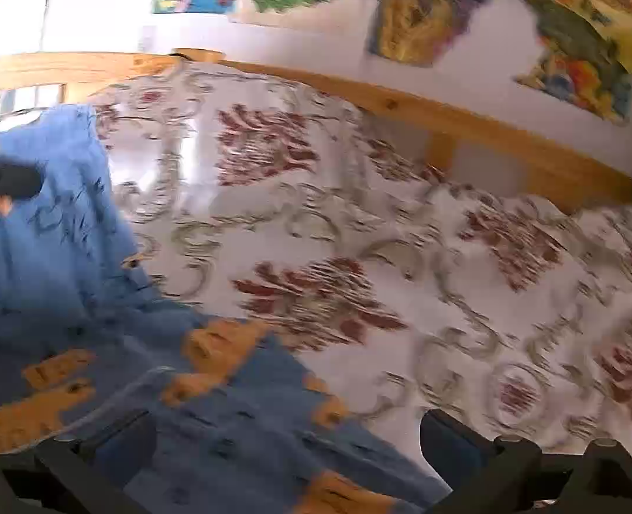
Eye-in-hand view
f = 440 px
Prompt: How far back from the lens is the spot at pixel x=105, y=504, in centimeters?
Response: It's roughly 5.6 cm from the lens.

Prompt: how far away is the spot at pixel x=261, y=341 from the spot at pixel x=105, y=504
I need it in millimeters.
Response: Roughly 261 mm.

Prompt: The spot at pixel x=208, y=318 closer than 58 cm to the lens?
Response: yes

